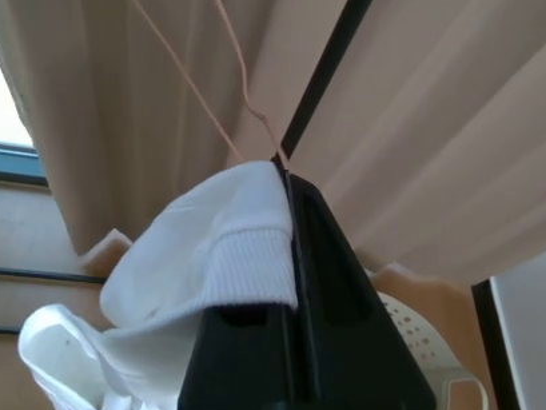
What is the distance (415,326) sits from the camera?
1159mm

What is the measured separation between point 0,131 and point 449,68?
4.079 feet

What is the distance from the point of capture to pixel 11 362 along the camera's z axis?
1111mm

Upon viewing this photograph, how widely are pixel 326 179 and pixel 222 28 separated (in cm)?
42.4

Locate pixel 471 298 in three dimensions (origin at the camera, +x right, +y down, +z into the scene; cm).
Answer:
(70.6, 33.3, 157.8)

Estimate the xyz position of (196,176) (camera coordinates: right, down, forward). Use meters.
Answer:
(-0.182, -0.066, 1.034)

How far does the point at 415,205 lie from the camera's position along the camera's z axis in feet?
3.558

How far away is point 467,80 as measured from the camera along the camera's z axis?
723mm

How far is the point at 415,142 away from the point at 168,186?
1.939 ft

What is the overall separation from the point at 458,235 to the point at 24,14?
116.6 cm

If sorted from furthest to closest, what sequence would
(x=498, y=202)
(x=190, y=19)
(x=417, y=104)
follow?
(x=498, y=202), (x=417, y=104), (x=190, y=19)

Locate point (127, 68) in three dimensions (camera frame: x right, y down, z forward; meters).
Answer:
(-0.234, -0.219, 0.686)

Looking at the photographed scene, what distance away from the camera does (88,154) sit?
940 millimetres

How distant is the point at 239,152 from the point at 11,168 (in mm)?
859

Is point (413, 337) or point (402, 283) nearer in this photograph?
point (413, 337)

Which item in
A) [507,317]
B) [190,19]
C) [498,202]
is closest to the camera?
[190,19]

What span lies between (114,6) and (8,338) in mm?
977

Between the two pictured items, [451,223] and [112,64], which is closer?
[112,64]

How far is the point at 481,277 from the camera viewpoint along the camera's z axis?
58.88 inches

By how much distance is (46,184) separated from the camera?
4.469ft

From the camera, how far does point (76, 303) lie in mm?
1224

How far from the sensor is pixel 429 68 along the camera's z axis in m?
0.691

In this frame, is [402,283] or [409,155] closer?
[409,155]
